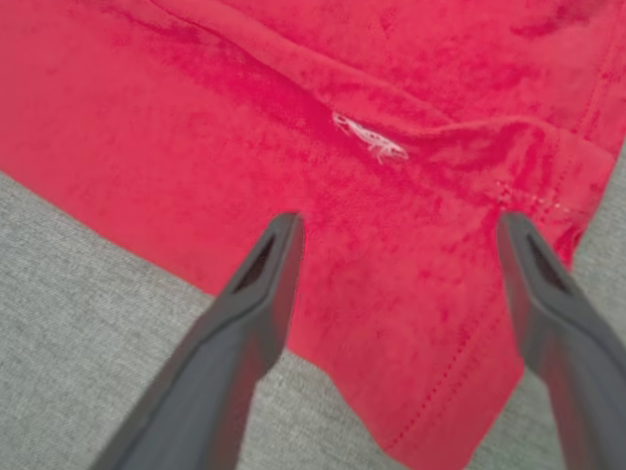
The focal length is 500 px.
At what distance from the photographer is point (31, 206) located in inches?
7.40

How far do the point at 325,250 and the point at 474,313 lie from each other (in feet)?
0.163

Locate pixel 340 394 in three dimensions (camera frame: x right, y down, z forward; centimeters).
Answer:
(0.8, 4.5, 14.3)

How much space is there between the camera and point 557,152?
0.452ft

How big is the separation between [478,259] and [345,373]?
0.052 m

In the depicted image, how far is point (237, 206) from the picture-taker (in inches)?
6.64

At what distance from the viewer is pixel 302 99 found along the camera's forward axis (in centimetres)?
17.1

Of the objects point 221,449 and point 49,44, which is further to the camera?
point 49,44

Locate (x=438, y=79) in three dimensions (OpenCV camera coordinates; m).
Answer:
(0.044, -0.055, 0.165)

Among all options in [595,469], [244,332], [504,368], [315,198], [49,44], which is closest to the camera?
[595,469]

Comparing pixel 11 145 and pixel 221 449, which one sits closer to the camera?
pixel 221 449

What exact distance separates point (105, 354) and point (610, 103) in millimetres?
189

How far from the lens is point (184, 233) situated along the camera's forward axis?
0.171m

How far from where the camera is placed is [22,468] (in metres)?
0.173

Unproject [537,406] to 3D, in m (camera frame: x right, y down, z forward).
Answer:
(0.067, 0.051, 0.141)

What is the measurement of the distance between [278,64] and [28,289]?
0.114 metres

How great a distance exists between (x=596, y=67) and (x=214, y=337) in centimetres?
15.9

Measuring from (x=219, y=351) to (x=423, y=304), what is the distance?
82mm

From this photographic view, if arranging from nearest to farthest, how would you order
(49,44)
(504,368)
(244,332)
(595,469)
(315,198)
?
1. (595,469)
2. (244,332)
3. (504,368)
4. (315,198)
5. (49,44)

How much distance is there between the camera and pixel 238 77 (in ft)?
0.590

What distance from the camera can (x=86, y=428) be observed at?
0.169 meters

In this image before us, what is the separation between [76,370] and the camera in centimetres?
17.3

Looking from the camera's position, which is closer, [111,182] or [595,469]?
[595,469]
